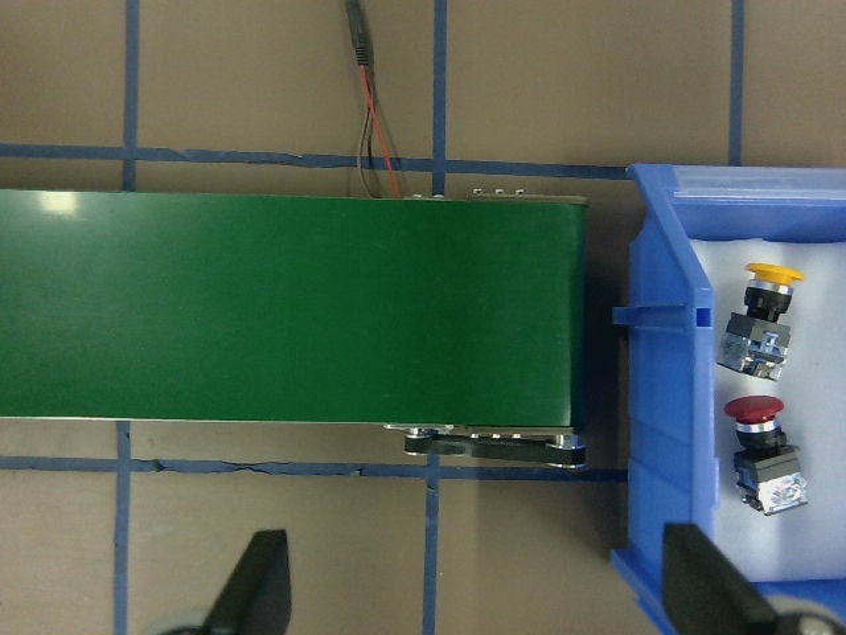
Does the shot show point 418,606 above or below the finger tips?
Point 418,606 appears below the finger tips in the shot.

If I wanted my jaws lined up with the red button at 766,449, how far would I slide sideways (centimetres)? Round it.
Roughly 23 cm right for the red button at 766,449.

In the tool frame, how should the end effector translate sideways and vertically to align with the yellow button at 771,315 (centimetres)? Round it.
To center the yellow button at 771,315 on the tool axis, the gripper moves 23 cm right and 3 cm up.

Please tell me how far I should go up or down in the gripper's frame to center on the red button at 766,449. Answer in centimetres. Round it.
For the arm to point straight at the red button at 766,449, its up/down shift in the tool frame is 7 cm down.

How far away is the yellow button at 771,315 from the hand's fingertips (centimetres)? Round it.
36 cm.

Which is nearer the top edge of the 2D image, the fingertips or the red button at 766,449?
The red button at 766,449 is closer to the top edge than the fingertips.

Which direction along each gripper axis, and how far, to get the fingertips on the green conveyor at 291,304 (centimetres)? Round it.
Measured from the fingertips in the end effector's frame, the green conveyor at 291,304 lies 10 cm left, 4 cm up and 25 cm forward.

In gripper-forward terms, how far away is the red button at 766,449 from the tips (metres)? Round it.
Around 0.27 m forward.

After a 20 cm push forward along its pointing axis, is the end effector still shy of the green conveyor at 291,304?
Yes

